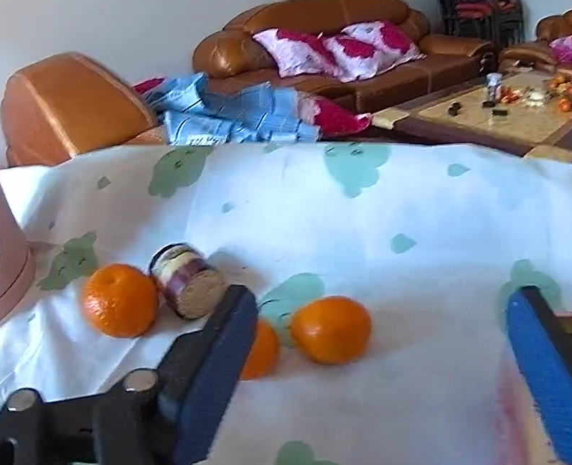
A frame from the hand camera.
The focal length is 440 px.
In camera coordinates, point [207, 223] has a depth of 29.8 centimetres.
Measured from the camera, the farther of the toppled jar at pixel [186, 280] and point [169, 411] is the toppled jar at pixel [186, 280].
The tabletop at pixel [411, 214] and the toppled jar at pixel [186, 280] sit about 13.8 centimetres from each other.
Between the tabletop at pixel [411, 214] and point [235, 332], the one more in the foreground is point [235, 332].
Between point [369, 283] and point [484, 355], the object deeper in the scene is point [369, 283].
